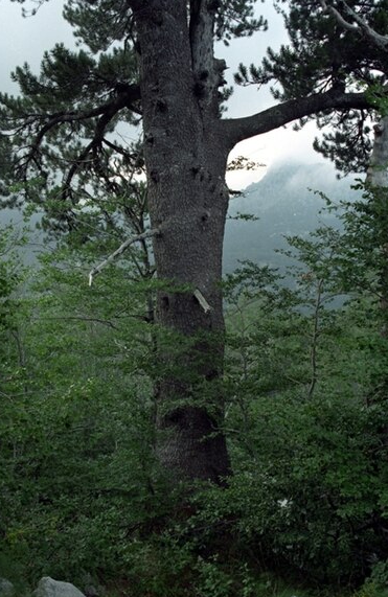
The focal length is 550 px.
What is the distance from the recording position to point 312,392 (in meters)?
4.75

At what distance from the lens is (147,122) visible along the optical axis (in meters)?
6.48

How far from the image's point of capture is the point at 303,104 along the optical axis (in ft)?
23.5

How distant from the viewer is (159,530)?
5539mm

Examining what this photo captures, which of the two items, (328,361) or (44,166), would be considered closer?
(328,361)

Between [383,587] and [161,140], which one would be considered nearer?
[383,587]

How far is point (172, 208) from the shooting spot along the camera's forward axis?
631cm

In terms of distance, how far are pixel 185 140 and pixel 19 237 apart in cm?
262

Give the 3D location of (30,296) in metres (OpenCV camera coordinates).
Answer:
(-2.39, -0.03, 8.03)

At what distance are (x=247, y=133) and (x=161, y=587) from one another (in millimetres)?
5249

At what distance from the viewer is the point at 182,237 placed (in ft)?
20.6

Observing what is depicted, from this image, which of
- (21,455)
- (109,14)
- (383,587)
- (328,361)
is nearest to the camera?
(383,587)

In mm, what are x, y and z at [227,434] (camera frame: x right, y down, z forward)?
(333, 1351, 5470)

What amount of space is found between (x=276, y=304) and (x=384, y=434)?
61.8 inches

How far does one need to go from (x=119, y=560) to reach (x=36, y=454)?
1424 mm

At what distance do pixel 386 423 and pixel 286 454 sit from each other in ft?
3.38

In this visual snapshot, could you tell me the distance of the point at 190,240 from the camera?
6281 millimetres

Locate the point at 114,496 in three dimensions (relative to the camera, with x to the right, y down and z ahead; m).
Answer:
(-0.81, 2.02, 5.63)

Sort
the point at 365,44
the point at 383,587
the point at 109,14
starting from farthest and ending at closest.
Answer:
the point at 109,14
the point at 365,44
the point at 383,587

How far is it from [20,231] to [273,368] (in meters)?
4.37

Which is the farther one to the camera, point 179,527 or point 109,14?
point 109,14

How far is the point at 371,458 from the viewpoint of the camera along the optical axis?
164 inches

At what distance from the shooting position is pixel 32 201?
8698 millimetres
